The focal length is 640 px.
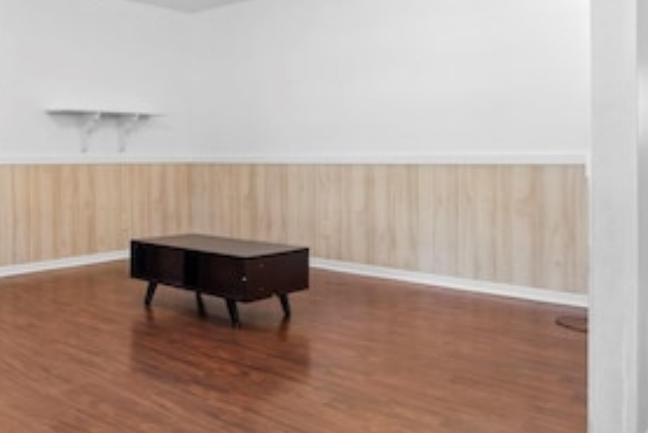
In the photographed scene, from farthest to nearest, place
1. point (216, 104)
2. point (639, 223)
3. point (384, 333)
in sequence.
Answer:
1. point (216, 104)
2. point (384, 333)
3. point (639, 223)

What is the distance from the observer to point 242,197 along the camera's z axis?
6545mm

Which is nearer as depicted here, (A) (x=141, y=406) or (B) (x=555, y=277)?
(A) (x=141, y=406)

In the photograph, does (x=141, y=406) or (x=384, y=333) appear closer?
(x=141, y=406)

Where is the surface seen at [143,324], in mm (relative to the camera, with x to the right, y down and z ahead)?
(-1106, 649, 3792)

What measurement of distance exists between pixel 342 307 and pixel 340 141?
1.94 m

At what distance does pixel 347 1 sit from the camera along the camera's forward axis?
225 inches

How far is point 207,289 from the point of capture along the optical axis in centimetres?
392

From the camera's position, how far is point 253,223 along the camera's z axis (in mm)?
6474

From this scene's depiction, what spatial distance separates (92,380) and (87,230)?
3.28 m

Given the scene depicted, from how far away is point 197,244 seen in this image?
4.23 meters

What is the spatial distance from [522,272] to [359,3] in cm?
256

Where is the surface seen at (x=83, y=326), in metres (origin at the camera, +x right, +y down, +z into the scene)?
(-1.44, 0.66, 3.66)

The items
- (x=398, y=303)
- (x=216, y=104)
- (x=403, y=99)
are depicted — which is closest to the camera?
(x=398, y=303)

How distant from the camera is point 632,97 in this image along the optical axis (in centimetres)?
218

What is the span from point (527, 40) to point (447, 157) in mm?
1002

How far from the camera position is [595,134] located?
2.27 m

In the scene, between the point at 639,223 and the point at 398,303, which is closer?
the point at 639,223

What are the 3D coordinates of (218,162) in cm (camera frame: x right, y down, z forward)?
(-115, -58, 670)

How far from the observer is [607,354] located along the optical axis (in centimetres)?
230

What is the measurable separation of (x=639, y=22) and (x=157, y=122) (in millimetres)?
5076

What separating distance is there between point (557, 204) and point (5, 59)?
4.44 metres

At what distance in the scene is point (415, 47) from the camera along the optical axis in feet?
17.7
